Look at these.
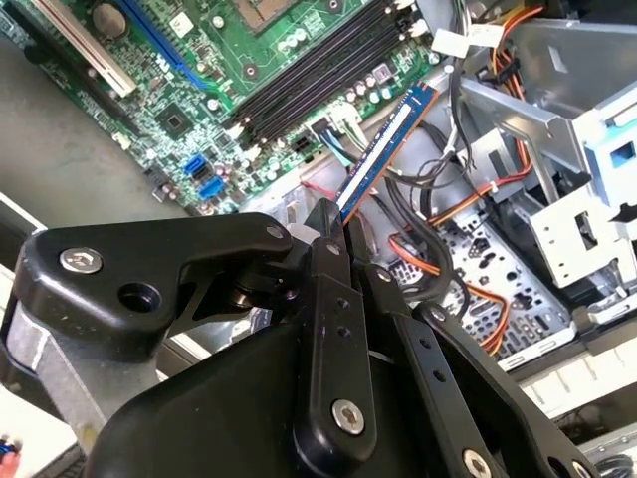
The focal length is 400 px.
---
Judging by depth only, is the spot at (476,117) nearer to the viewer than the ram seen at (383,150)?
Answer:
No
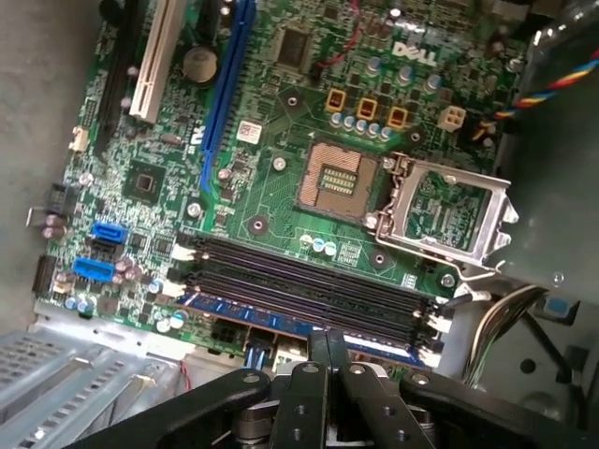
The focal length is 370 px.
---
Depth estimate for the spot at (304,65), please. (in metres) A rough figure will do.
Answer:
Roughly 0.22 m
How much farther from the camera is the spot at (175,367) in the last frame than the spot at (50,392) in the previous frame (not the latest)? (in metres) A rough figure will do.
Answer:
0.17 m
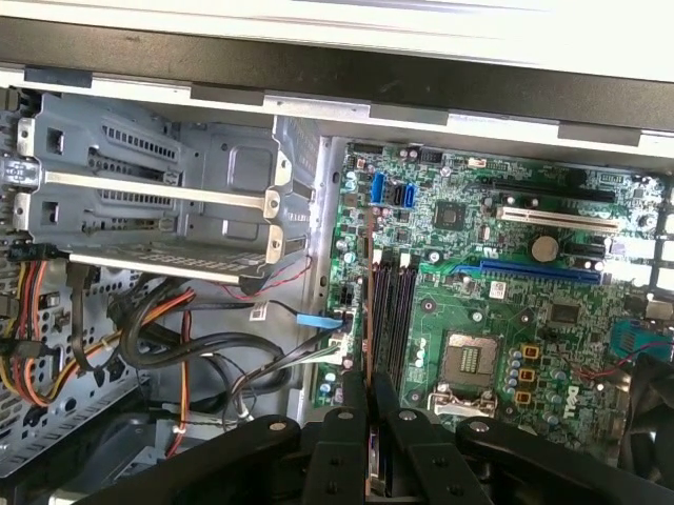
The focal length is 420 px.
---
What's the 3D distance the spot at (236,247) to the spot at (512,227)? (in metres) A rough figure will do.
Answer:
Roughly 0.22 m
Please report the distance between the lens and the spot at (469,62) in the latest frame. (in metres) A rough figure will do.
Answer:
Roughly 0.16 m
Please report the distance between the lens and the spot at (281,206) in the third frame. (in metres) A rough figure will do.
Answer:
Roughly 0.19 m
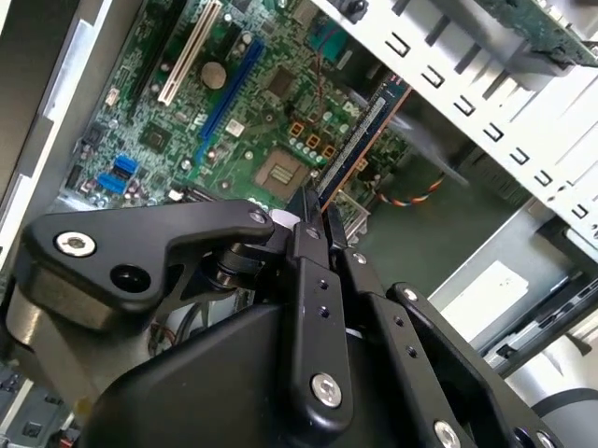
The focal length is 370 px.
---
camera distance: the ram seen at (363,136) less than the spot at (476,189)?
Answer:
Yes
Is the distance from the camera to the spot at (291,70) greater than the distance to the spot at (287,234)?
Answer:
Yes
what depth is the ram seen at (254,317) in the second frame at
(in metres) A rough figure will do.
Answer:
Roughly 0.19 m
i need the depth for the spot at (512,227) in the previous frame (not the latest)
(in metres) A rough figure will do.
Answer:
Roughly 0.32 m
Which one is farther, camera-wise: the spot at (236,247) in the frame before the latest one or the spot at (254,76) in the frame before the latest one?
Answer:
The spot at (236,247) in the frame before the latest one
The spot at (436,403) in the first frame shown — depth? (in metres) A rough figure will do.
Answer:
Roughly 0.07 m
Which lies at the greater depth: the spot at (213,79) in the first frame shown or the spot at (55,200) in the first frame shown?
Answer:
The spot at (213,79) in the first frame shown
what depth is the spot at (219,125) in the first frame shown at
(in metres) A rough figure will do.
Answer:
Roughly 0.31 m
